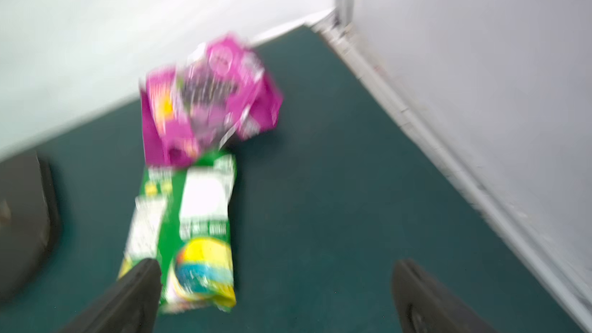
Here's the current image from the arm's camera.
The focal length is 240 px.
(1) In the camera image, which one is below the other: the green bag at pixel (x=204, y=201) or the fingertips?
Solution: The fingertips.
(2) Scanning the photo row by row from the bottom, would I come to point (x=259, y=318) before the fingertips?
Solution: Yes.
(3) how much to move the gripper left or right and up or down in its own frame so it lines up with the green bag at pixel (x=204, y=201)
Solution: Left by 2.9 in / down by 3.3 in.
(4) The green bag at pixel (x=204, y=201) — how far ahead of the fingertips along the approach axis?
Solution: 5.5 in.
